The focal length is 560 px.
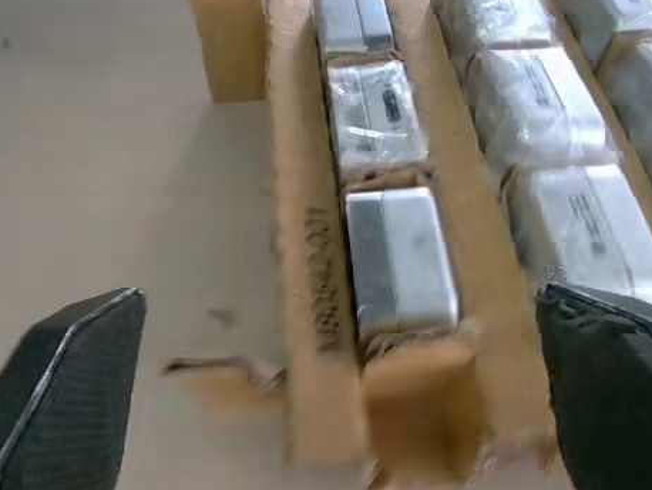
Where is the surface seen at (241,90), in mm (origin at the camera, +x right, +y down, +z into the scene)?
(-34, -62, 224)

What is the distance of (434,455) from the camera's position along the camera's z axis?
0.13m

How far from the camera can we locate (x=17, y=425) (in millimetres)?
57

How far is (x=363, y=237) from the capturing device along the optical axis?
0.14 m

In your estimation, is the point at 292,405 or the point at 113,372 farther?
the point at 292,405

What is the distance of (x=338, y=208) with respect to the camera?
0.16 m

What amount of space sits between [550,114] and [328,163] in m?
0.06

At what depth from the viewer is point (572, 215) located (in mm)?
144

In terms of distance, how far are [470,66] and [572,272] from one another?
0.08 metres

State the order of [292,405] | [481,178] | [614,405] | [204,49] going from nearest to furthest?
1. [614,405]
2. [292,405]
3. [481,178]
4. [204,49]

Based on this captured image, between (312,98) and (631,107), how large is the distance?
9.9cm

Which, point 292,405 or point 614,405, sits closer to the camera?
point 614,405

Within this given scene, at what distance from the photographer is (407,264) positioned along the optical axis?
0.455ft

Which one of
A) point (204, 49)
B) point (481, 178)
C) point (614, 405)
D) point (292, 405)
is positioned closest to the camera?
point (614, 405)

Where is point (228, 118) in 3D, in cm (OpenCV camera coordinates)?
(-3.9, -5.0, 22.3)

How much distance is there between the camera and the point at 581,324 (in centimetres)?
8.7

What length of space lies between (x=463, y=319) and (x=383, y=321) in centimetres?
2.0

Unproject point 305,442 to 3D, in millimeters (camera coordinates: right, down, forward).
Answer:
(-4, 42, 117)

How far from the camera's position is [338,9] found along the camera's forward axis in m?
0.20

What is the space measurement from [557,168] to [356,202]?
54mm

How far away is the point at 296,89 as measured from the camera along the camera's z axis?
0.19m

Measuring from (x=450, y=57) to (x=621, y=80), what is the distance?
54 millimetres

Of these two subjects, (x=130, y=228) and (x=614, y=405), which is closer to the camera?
(x=614, y=405)
